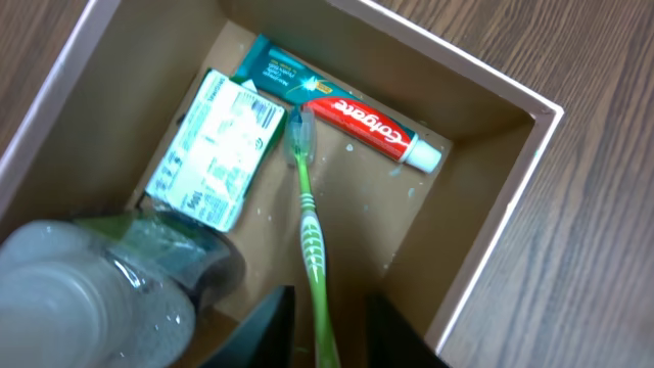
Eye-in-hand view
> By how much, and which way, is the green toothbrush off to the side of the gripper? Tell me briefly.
Estimate: 0.017 metres left.
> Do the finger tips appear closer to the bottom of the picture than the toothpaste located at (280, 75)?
Yes.
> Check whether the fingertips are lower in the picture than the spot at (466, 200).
Yes.
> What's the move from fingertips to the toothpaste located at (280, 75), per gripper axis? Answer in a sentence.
0.031 metres left, 0.041 metres up and 0.156 metres forward to get there.
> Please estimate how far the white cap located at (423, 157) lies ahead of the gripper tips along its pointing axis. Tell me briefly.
Approximately 0.134 metres.
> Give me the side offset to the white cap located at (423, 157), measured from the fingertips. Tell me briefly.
Around 0.063 metres right.
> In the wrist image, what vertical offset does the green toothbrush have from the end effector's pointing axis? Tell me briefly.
Target offset 0.013 metres up.
